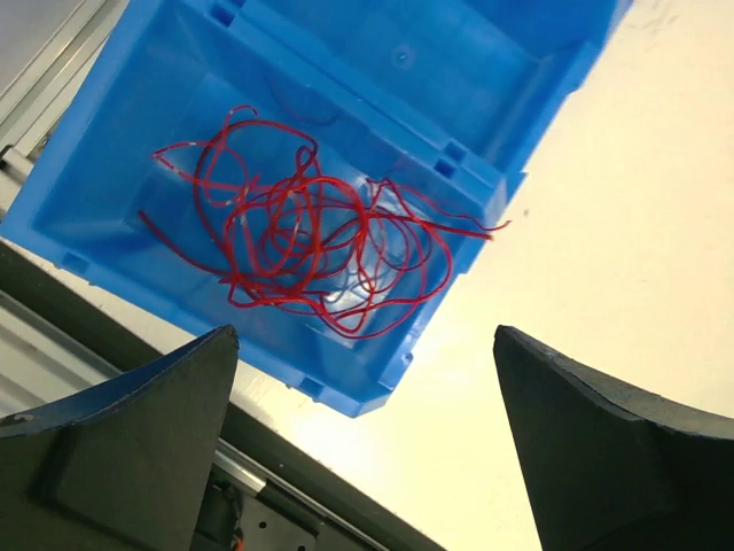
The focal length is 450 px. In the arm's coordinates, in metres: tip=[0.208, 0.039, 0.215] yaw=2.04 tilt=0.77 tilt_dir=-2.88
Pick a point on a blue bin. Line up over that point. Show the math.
Blue bin: at (444, 91)
Spot straight below the gripper: (314, 273)
Error right in the picture ≈ 0.104 m
Error up in the picture ≈ 0.138 m
Picture right, in the arm's axes = (cos(yaw), sin(yaw)) = (cos(2.04), sin(2.04)) = (-0.452, 0.892)
Picture up, in the arm's axes = (-sin(yaw), cos(yaw)) = (-0.892, -0.452)
Move = error right × picture right + error up × picture up = 0.104 × (-0.452, 0.892) + 0.138 × (-0.892, -0.452) = (-0.170, 0.030) m
Target = tip + move = (0.208, 0.039) + (-0.170, 0.030) = (0.038, 0.069) m
Length of the move = √((-0.170)² + 0.030²) = 0.173 m
Lined up already (within 0.02 m)? 0.173 ≥ 0.02, so no
